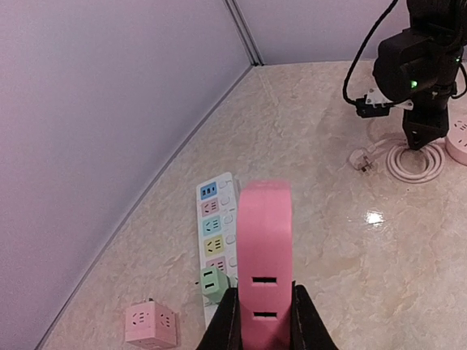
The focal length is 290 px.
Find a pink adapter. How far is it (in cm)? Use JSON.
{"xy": [263, 236], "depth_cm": 7.9}
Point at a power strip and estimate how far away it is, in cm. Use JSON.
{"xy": [216, 203], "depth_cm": 50.3}
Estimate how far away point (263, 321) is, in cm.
7.9
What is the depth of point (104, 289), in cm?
48.3
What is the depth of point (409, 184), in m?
0.413
